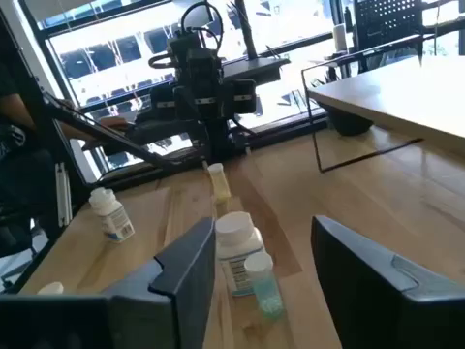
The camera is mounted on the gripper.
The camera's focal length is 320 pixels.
Along the camera's left-right direction, which way would the white labelled bottle at [108, 208] have to move to get farther from the white cap at [235, 224]: right or left?
A) right B) left
B) left
A horizontal scan of the image sees the white labelled bottle at [108, 208] before the white cap at [235, 224]. At which edge, left or right, does the scan finish?
A) left B) right
B) right
If the white labelled bottle at [108, 208] and the white cap at [235, 224] swapped places, would the white labelled bottle at [108, 208] end up farther from the camera than it is now?
A) no B) yes
A) no
